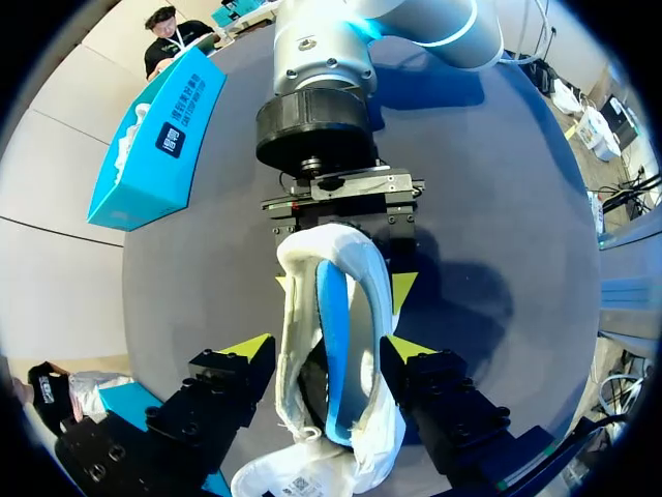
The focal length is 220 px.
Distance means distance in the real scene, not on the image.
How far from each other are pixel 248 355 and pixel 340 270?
6.1 centimetres

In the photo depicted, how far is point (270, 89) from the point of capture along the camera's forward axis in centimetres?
30.1

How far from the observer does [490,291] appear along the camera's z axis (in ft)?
0.574

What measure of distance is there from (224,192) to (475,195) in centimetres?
32.6

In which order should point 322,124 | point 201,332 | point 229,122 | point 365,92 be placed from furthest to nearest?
point 229,122 > point 201,332 > point 365,92 > point 322,124

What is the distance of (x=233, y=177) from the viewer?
0.287m

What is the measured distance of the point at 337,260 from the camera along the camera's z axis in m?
0.103

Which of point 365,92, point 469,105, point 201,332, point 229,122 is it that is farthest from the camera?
point 229,122

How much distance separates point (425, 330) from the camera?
0.190 meters

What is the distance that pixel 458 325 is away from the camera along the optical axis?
0.593ft

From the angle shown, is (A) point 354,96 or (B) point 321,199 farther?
(B) point 321,199

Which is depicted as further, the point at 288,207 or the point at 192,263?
the point at 192,263

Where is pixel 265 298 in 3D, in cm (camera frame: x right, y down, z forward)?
(-7.4, 5.3, 24.5)

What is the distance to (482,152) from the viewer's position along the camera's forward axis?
191 millimetres

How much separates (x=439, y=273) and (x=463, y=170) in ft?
0.394

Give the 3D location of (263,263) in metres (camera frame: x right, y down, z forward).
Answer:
(-0.078, 0.012, 0.251)

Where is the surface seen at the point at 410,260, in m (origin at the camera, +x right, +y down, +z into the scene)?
(0.061, 0.005, 0.157)

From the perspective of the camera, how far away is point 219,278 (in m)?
0.269

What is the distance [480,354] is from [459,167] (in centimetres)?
20.3

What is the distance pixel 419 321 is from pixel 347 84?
0.722ft

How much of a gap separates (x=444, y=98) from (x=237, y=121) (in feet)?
1.093

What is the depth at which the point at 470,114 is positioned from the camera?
19.9 centimetres
